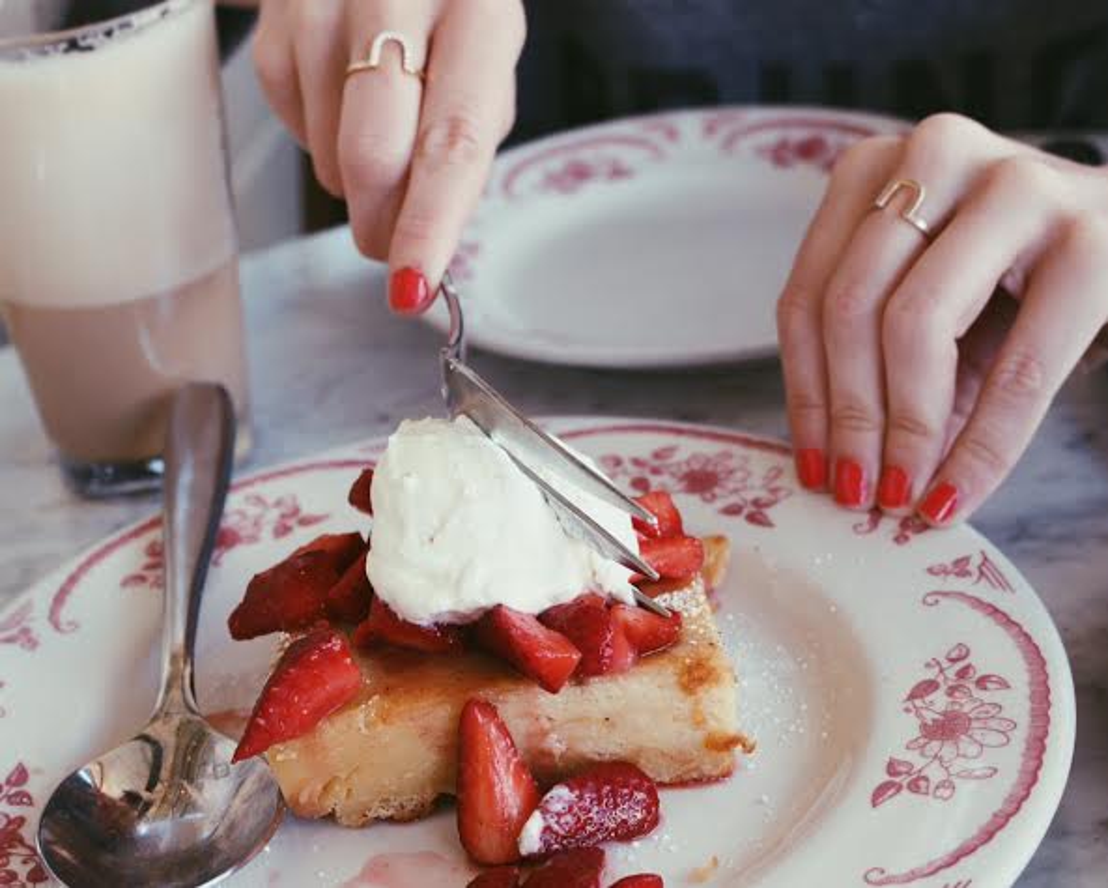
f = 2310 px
Need depth of the silver fork at (x=537, y=453) from the camera. Give it in mm. No need to be exact. Write numbers in words.
Five hundred seventy-five millimetres.
Say how much deeper the white plate at (x=649, y=234) sits than the slice of french toast at (x=542, y=724). Give it in mm. No need to be exact. Write numbers in words.
Two hundred fifty-three millimetres.
Depth of the strawberry piece at (x=490, y=786) from the viewer? Give it in mm. No need to be exact. Write numbers in words.
Five hundred forty-six millimetres.
